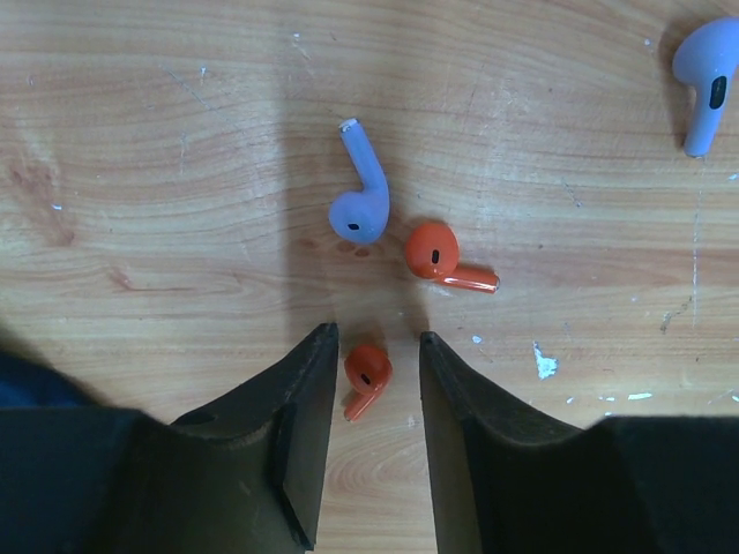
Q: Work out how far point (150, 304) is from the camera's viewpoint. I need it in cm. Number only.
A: 14.4
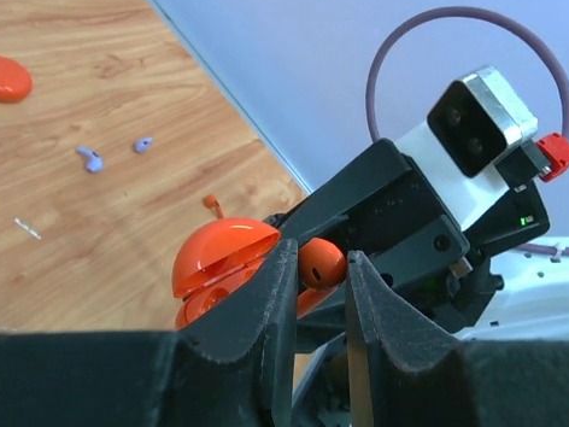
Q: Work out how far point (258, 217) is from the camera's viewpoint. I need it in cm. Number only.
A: 63.5
